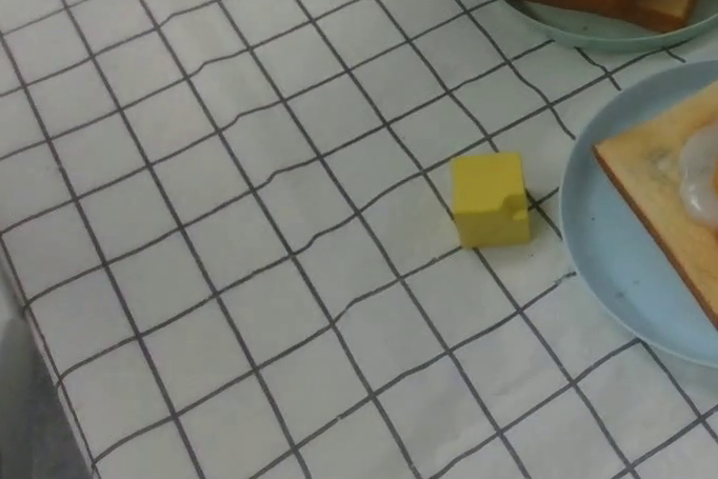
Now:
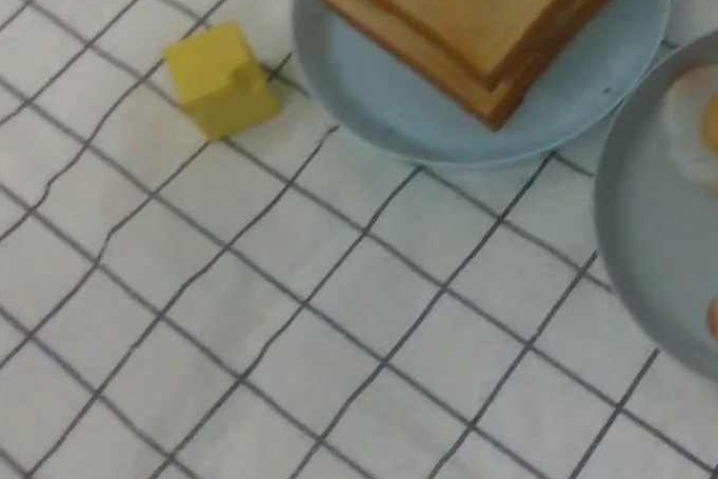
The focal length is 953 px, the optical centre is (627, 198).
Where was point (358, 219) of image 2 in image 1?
[570, 368]
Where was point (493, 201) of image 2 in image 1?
[699, 398]
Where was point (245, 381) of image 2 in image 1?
out of view
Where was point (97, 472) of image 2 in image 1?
out of view
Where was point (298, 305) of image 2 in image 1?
[493, 432]
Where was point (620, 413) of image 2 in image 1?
out of view
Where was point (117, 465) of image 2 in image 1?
out of view
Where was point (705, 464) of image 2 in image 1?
out of view
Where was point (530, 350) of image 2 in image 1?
out of view
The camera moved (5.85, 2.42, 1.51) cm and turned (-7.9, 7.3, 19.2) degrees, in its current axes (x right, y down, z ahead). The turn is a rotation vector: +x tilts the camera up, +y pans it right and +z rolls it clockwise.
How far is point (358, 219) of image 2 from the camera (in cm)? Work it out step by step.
In image 1: (570, 368)
Lens distortion: small
Corrected for the turn = (570, 368) rotated by (7.9, -7.3, -19.2) degrees = (488, 268)
Shift in x = 488 - 358 = 130 px
Pixels from centre = 488 - 627 = -139 px
Depth = (focal length * move right - pixels from centre * move ahead) / shift = (953 * 5.85 - (-139) * 1.51) / 130 = (5575.05 - (-209.89)) / 130 = 5784.94 / 130 = 44.5 cm
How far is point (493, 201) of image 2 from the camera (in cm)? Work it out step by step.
In image 1: (699, 398)
Lens distortion: small
Corrected for the turn = (699, 398) rotated by (7.9, -7.3, -19.2) degrees = (618, 252)
Shift in x = 618 - 493 = 125 px
Pixels from centre = 618 - 627 = -9 px
Depth = (focal length * move right - pixels from centre * move ahead) / shift = (953 * 5.85 - (-9) * 1.51) / 125 = (5575.05 - (-13.59)) / 125 = 5588.64 / 125 = 44.7 cm
